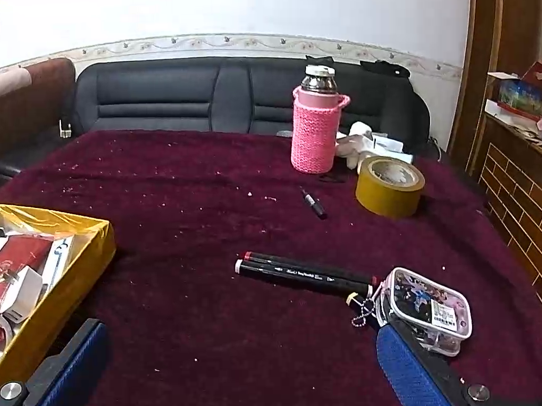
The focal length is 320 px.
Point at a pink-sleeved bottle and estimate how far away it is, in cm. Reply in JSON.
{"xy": [315, 129], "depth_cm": 51.0}
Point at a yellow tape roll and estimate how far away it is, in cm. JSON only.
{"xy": [388, 187], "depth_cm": 43.0}
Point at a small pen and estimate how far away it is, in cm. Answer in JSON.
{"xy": [315, 203], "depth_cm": 46.1}
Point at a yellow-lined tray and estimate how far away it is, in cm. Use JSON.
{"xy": [94, 266], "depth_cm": 32.1}
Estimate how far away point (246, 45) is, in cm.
152.8
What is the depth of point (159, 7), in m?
1.44
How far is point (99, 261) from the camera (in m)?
0.33
